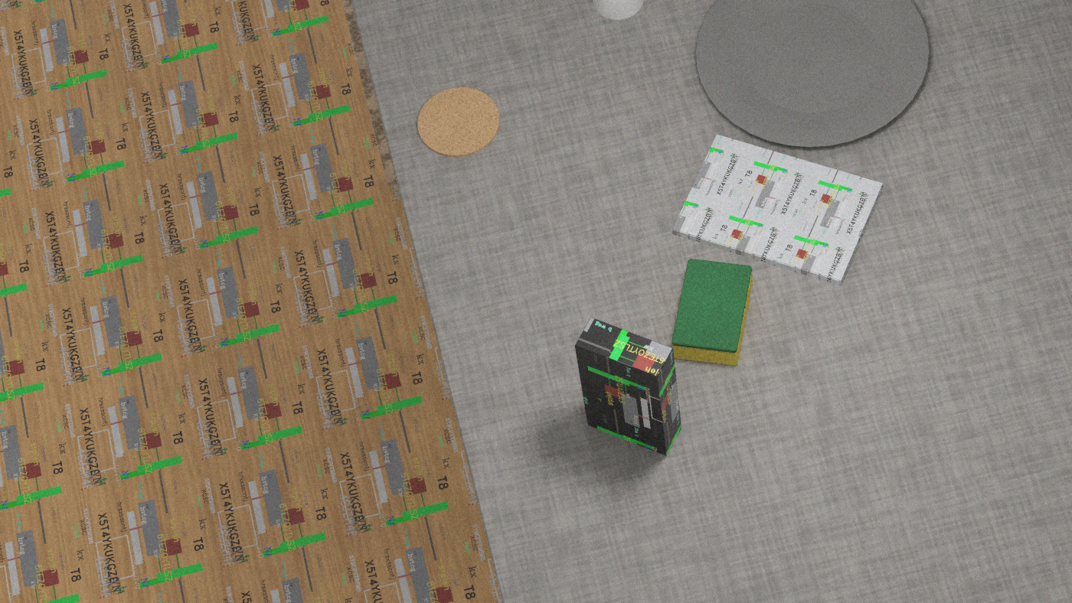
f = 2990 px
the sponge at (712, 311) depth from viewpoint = 10.6 feet
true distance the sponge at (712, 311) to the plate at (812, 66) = 1.2 feet
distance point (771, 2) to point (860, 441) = 1.9 feet
